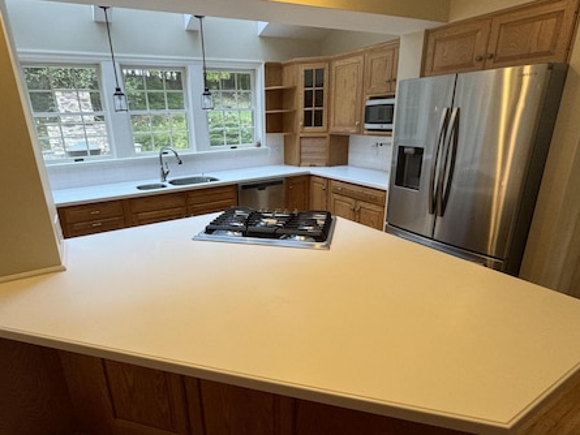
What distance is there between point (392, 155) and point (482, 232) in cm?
89

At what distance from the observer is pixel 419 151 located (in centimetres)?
258

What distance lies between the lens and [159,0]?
1.67 m

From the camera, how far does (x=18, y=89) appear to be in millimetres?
1246

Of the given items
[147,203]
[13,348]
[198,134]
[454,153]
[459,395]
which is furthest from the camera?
[198,134]

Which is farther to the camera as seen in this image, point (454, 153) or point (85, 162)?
point (85, 162)

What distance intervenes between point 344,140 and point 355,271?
3.20 m

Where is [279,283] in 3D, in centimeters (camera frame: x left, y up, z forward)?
(5, -26, 135)

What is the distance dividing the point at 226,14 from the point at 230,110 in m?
2.32

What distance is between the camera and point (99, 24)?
3.24 meters

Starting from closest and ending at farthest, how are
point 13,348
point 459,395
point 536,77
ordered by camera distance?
point 459,395 → point 13,348 → point 536,77

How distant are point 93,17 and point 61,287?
3.00m

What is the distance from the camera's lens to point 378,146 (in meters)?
4.06

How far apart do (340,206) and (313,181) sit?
0.53 meters

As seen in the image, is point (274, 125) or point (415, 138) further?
point (274, 125)

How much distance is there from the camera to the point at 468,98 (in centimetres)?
222

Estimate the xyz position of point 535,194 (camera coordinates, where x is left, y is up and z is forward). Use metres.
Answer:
(-1.43, 0.13, 2.20)

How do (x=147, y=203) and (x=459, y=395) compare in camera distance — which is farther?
(x=147, y=203)

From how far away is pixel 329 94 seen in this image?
406 centimetres

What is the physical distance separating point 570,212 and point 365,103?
2.04 meters

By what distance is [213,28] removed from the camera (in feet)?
12.4

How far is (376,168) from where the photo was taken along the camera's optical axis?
163 inches

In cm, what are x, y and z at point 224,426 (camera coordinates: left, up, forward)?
(27, -85, 135)
